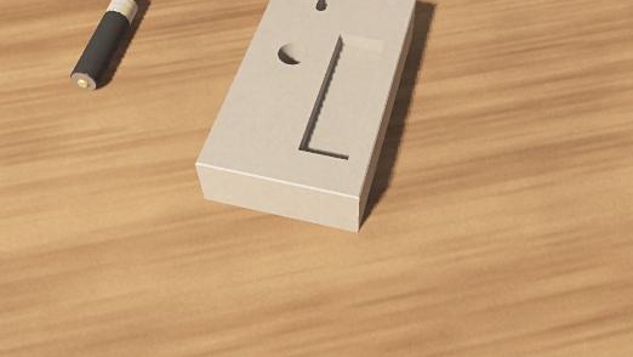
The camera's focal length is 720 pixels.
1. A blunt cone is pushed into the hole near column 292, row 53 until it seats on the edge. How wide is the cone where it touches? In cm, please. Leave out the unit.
1
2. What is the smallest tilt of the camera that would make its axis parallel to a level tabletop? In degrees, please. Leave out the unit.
55
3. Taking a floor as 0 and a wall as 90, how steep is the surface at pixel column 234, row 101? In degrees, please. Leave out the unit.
0
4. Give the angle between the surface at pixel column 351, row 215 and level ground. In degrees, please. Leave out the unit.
90
